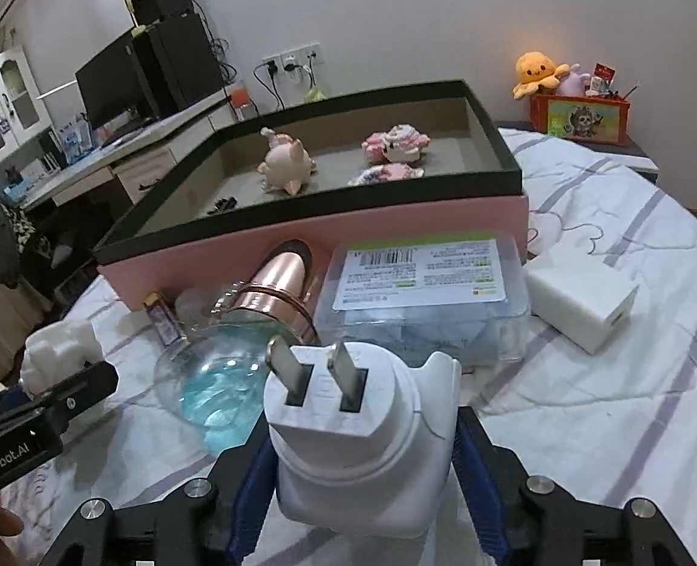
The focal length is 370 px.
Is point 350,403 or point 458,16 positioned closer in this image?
point 350,403

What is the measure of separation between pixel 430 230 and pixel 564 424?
0.355ft

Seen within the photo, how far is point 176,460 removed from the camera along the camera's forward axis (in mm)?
147

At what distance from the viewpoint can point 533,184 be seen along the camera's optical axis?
24.5cm

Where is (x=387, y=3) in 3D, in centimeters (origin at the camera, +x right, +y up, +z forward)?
(12.1, 99.6, 103.9)

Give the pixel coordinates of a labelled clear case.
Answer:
(422, 296)

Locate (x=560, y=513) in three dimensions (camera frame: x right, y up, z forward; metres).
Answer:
(0.043, -0.046, 0.056)

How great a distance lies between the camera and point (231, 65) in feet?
4.348

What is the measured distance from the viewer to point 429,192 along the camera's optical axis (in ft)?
0.551

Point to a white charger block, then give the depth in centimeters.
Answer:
(585, 296), 13.8 centimeters

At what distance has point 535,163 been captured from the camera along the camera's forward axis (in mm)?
267

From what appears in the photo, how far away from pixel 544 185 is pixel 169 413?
11.19 inches

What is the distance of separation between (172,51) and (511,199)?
4.584ft

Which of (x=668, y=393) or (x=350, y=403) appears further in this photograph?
(x=668, y=393)

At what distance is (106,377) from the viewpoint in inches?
6.32

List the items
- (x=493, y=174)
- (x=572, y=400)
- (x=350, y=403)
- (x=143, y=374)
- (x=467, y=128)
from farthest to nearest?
(x=467, y=128) > (x=143, y=374) > (x=493, y=174) > (x=572, y=400) > (x=350, y=403)

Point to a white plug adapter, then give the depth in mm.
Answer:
(349,441), 69 mm

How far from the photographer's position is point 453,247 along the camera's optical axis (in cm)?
16.6

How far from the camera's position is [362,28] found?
1128 mm

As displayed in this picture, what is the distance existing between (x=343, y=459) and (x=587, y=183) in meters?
0.268
